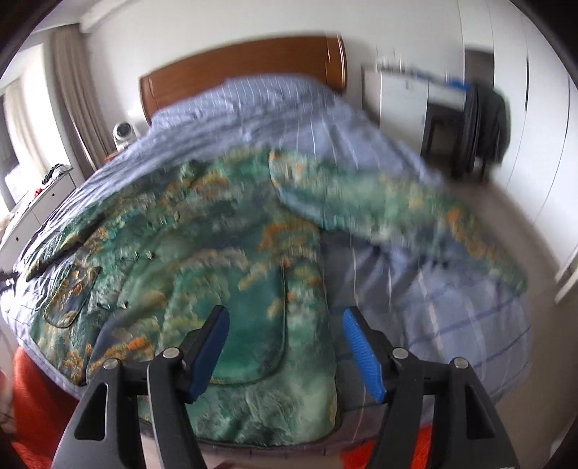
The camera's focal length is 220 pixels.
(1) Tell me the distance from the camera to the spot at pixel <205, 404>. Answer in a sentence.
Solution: In this image, the depth of the spot at pixel <205, 404> is roughly 15.5 cm.
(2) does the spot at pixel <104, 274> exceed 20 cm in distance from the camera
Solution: yes
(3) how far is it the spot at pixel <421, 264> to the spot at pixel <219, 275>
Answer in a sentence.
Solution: In the real scene, the spot at pixel <421, 264> and the spot at pixel <219, 275> are separated by 27.6 cm, point to point.
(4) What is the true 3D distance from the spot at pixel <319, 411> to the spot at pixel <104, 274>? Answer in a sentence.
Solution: A string stretched from the spot at pixel <319, 411> to the spot at pixel <104, 274> would measure 39.7 cm.
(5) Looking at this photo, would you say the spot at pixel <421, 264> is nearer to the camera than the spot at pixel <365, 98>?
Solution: yes
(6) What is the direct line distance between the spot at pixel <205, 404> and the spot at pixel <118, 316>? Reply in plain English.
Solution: Straight-line distance, the spot at pixel <205, 404> to the spot at pixel <118, 316>: 18.1 cm.
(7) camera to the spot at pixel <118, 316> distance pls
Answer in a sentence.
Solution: The distance between the lens and the spot at pixel <118, 316> is 23.0 cm.
